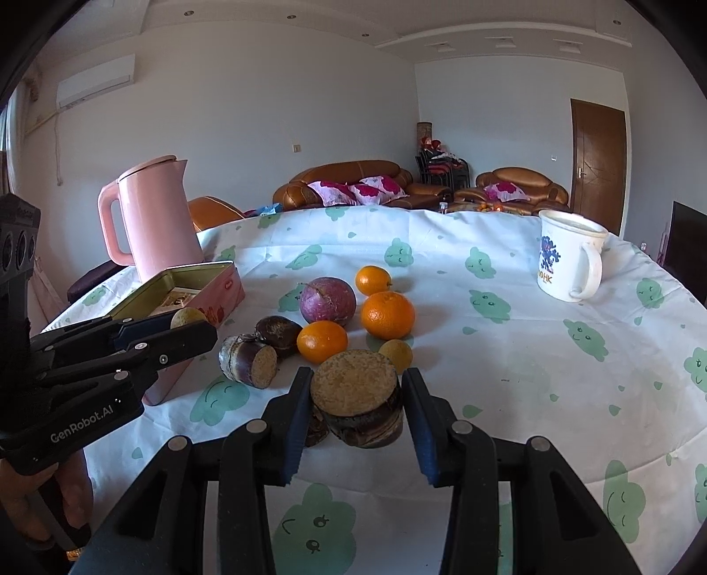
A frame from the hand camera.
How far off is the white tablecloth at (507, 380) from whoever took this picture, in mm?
It's roughly 179 millimeters from the lens.
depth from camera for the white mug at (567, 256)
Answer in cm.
Looks like 23.7 centimeters.
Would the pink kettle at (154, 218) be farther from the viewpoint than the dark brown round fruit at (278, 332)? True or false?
true
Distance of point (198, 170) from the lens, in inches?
Its depth is about 77.5 inches.
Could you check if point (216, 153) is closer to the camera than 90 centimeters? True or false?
false
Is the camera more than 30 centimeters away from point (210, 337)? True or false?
false
